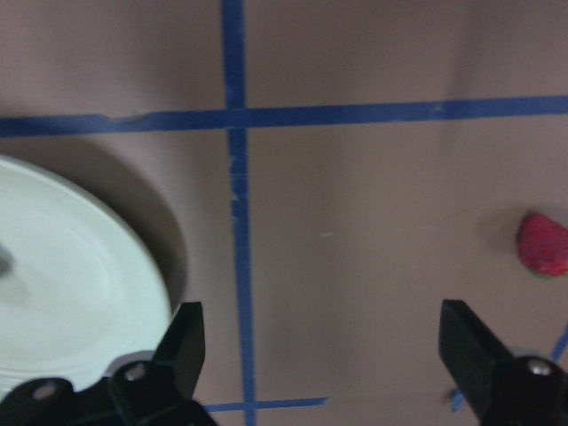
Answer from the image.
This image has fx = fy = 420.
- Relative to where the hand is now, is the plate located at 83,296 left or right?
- That's left.
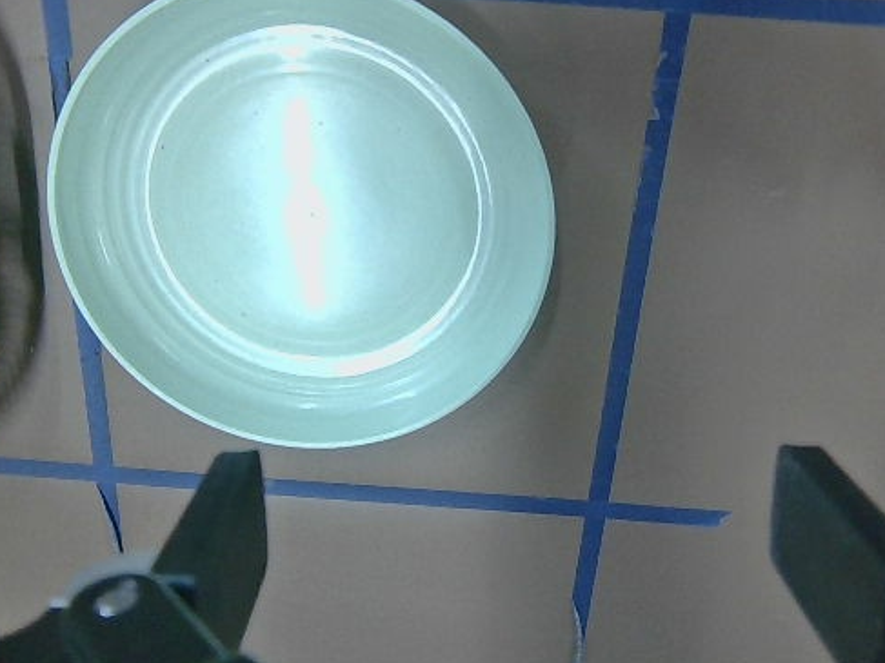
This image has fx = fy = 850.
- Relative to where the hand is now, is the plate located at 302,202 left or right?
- That's left.
